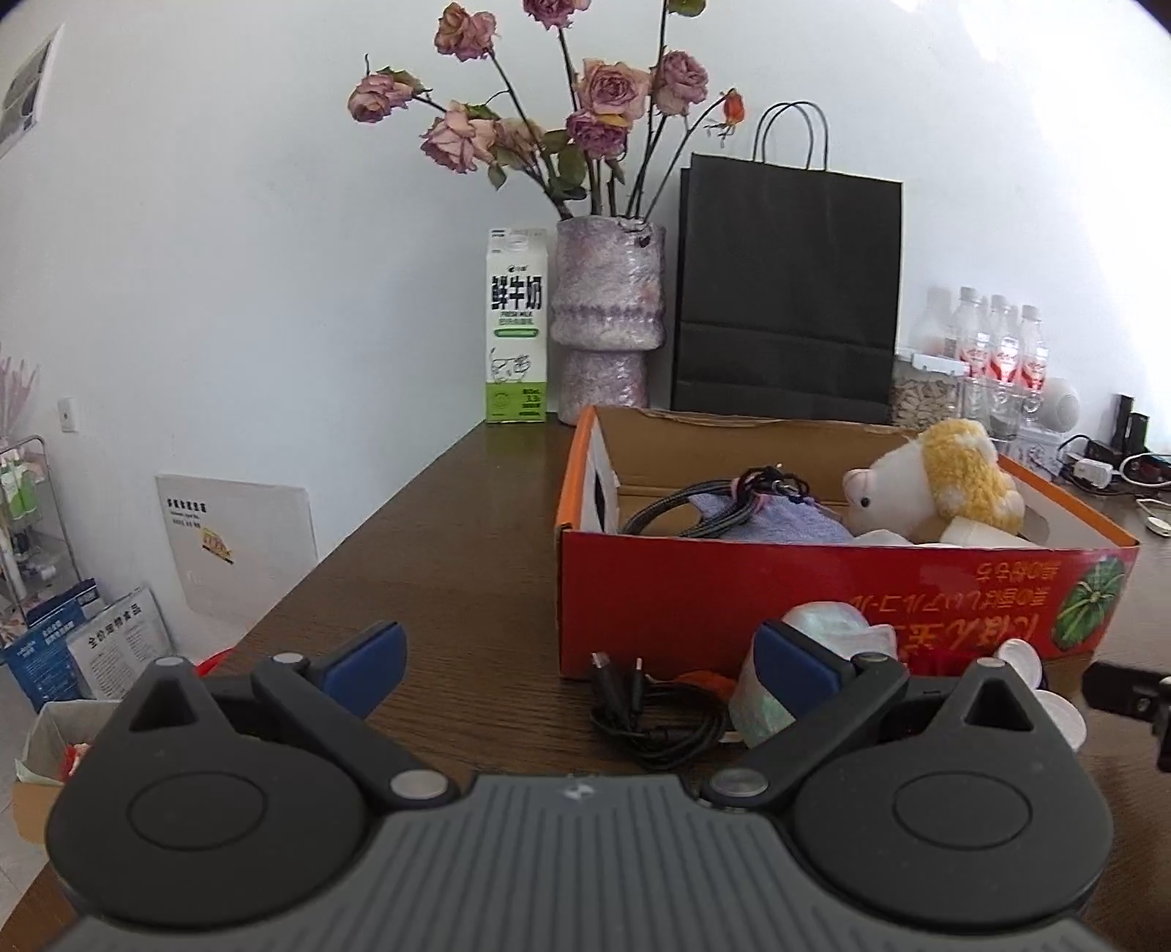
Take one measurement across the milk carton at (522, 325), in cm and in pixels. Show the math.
True size ~ 6.9 cm
Endpoints: (487, 325), (546, 326)
Apparent size = sqrt((546 - 487)**2 + (326 - 325)**2) = 59 px
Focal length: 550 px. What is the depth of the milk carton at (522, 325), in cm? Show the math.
Distance = focal length * true size / apparent size = 550 * 6.9 / 59 = 64.3 cm
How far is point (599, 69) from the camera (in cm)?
40.2
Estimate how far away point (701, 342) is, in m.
0.575
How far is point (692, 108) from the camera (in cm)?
56.0
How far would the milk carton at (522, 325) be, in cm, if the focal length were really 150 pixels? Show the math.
Distance = focal length * true size / apparent size = 150 * 6.9 / 59 = 17.5 cm
